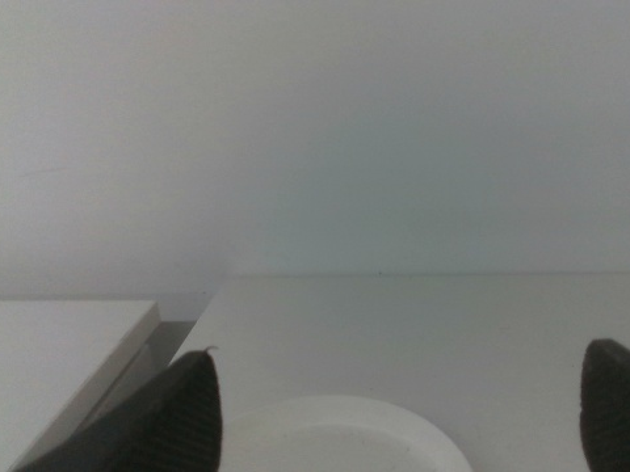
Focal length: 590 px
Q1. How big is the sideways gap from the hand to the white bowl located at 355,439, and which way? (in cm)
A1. left by 2 cm

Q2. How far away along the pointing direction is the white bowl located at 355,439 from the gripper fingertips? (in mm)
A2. ~232 mm

